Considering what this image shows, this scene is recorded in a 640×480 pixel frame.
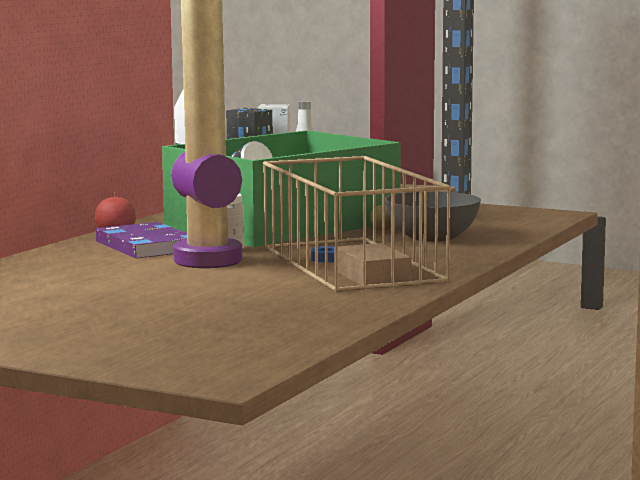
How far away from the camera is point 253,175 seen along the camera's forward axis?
2.82m

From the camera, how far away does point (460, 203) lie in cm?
298.4

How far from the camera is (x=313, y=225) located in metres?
2.94

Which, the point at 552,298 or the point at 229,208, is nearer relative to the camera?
the point at 229,208

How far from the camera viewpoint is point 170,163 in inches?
118.86

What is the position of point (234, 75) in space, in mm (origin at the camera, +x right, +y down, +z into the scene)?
(-375, -722, 6396)

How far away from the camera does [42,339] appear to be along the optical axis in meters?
2.17

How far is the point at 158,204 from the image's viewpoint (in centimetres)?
365.6

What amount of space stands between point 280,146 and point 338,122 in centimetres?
293.3

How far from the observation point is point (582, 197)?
5618mm

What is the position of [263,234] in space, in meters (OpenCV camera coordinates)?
(-0.111, -0.011, 2.857)

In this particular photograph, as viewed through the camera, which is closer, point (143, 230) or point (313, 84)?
point (143, 230)

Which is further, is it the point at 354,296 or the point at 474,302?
the point at 474,302

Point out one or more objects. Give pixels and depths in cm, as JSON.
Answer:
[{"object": "book", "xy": [141, 239], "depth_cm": 279.2}]

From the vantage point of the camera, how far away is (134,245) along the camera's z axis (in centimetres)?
274.4

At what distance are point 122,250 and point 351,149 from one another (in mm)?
522

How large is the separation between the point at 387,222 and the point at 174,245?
503mm

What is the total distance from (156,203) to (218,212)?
3.294 feet
